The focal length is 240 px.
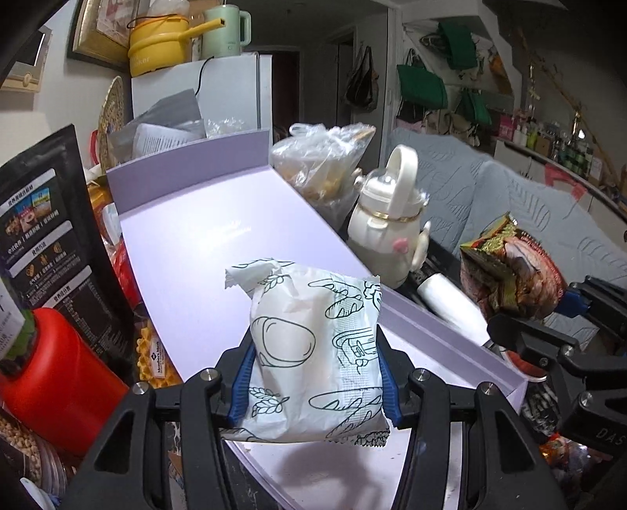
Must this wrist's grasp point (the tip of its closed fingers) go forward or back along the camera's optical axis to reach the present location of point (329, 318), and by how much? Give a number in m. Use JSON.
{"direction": "back", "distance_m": 0.036}

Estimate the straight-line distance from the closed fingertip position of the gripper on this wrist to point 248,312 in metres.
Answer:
0.092

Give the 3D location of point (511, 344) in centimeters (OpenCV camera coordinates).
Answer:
(9.9, 3.9, 8.4)

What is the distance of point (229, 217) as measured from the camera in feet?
0.829

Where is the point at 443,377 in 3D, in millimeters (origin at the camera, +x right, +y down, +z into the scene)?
(146, 125, 219)

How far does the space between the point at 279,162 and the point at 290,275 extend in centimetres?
28.2

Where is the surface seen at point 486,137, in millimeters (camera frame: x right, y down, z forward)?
(1745, -1279, 1690)

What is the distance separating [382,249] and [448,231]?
1.598 feet

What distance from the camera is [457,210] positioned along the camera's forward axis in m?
0.605

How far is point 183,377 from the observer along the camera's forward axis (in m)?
0.155

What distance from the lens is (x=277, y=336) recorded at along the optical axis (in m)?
0.082

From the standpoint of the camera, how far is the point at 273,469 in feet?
0.491

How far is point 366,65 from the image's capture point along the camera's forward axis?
1.522 metres

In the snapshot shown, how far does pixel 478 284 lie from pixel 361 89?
2.178 metres

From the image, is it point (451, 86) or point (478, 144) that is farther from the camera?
point (478, 144)

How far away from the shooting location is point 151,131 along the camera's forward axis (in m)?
0.288

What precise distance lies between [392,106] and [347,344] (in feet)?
6.350

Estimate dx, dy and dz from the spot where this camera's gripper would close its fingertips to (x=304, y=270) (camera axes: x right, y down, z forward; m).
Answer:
(-0.003, -0.033, -0.029)

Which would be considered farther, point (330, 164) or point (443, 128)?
point (443, 128)

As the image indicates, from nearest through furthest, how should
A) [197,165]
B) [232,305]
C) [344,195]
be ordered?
[232,305], [197,165], [344,195]

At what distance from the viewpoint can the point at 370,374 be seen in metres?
0.085

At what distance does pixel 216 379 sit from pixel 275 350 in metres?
0.024

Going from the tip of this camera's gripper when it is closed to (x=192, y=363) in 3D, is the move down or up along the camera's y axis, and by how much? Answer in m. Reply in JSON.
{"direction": "down", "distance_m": 0.043}

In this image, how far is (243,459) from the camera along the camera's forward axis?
123mm

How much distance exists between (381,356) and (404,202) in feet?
0.651

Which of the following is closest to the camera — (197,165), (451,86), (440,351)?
(440,351)

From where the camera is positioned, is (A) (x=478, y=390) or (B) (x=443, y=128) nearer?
(A) (x=478, y=390)
